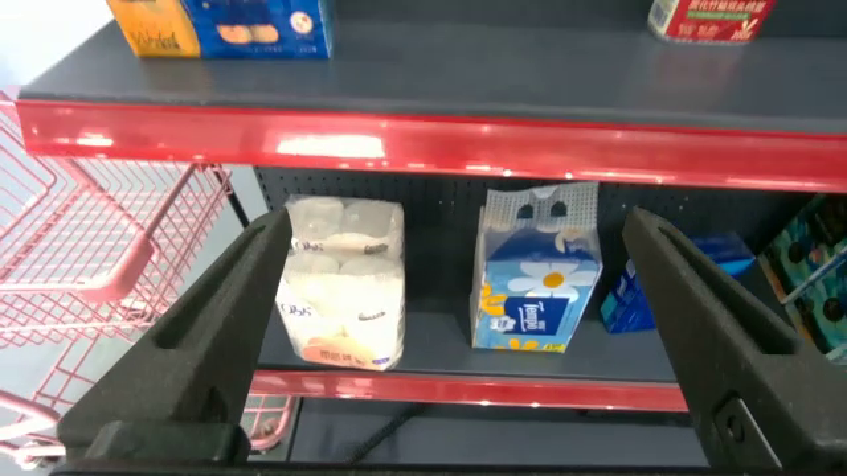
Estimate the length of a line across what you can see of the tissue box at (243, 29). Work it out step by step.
Real size ≈ 16.0 cm
Edge pixels: (122, 29), (330, 29)
Size in pixels = 330 − 122 = 208 px
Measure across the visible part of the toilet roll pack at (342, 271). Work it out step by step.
Real size ≈ 23.0 cm
Edge pixels: (336, 364), (348, 199)
Size in pixels = √((348 − 336)² + (364 − 199)²) = 165 px
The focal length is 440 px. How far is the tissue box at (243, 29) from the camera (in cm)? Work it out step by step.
Depth = focal length × real size / size in pixels = 440 × 16.0 / 208 = 33.8 cm
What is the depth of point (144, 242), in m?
0.51
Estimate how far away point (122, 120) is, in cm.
31.4
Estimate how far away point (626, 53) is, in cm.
36.3
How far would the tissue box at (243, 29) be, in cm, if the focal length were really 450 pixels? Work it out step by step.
Depth = focal length × real size / size in pixels = 450 × 16.0 / 208 = 34.6 cm
